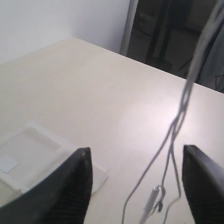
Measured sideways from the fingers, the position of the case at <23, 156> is 182 mm to the left.
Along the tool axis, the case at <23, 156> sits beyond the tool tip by 222 mm.
